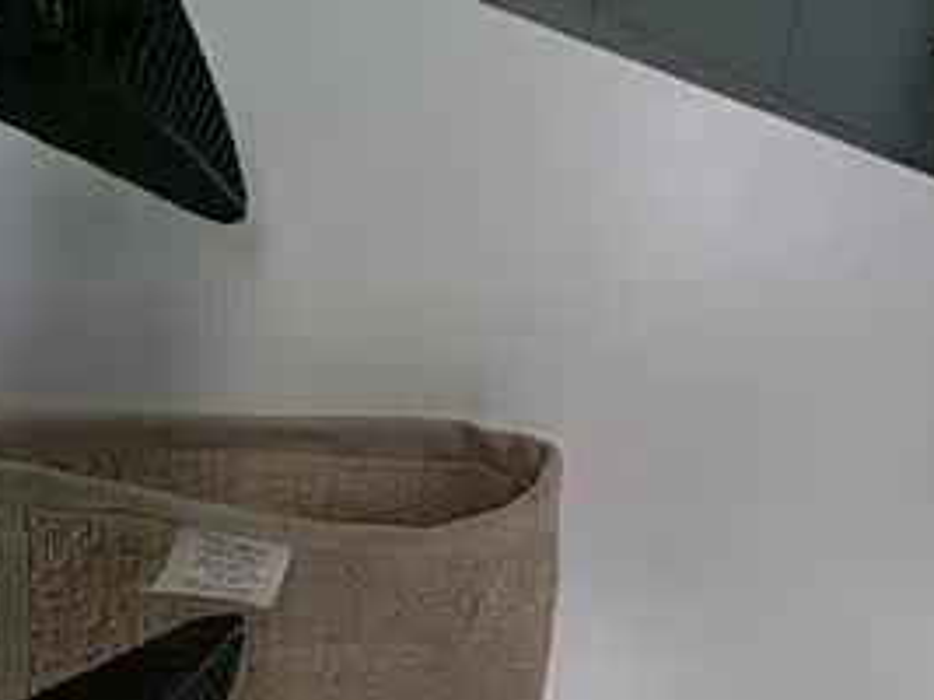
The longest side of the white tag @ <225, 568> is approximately 0.03 m.
